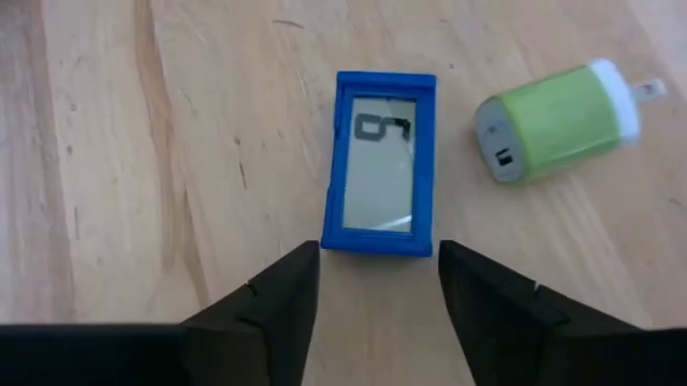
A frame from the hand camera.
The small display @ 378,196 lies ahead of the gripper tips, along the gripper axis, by 13 millimetres.
